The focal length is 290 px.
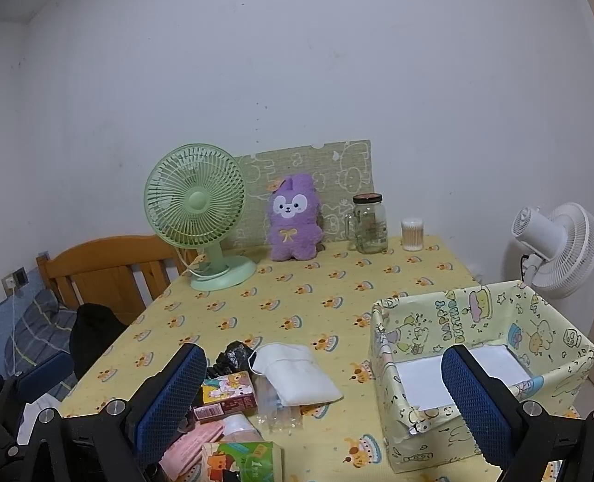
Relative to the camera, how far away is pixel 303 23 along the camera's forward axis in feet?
2.054

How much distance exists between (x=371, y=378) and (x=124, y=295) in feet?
3.240

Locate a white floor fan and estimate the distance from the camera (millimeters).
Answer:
[552, 248], 529 millimeters

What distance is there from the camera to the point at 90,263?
91.8cm

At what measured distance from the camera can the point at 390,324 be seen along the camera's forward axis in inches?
11.33

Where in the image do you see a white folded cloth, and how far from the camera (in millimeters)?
(295, 374), 279 millimeters

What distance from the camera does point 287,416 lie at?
0.827 feet

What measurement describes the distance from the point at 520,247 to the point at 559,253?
0.214 meters

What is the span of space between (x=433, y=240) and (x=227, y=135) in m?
0.636

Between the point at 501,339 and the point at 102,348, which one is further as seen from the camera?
the point at 102,348

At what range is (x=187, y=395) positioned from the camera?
0.285 feet

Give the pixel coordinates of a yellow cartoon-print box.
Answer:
[483, 368]

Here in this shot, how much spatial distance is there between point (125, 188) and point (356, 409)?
3.070 feet

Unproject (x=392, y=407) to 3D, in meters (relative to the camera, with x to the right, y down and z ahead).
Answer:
(0.065, 0.115, 0.166)

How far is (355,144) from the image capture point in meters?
0.721

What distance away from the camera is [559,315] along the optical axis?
0.185 m

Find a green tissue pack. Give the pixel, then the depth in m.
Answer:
(242, 467), 0.184 m

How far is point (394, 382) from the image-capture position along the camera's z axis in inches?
6.99

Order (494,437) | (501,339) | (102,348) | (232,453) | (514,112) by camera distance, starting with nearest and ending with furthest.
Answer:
(494,437) → (232,453) → (501,339) → (514,112) → (102,348)

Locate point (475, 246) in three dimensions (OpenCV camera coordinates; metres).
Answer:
(0.540, 0.006, 0.750)

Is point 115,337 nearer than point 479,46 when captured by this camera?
No

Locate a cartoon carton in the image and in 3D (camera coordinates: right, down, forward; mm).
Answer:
(226, 393), at (-78, 158, 262)
